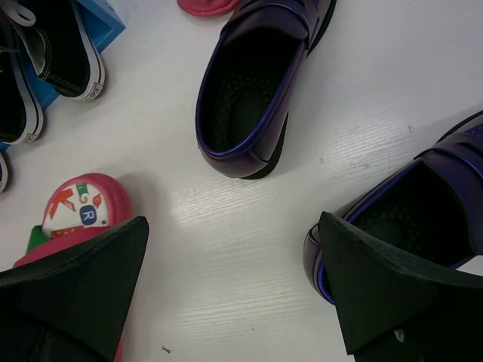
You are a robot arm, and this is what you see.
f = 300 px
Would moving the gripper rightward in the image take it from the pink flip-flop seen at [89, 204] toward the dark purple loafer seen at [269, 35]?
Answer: yes
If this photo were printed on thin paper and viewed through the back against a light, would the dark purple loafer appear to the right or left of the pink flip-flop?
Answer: left
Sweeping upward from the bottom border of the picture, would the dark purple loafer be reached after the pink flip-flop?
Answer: yes
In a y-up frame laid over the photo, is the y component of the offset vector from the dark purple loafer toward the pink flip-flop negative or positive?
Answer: negative
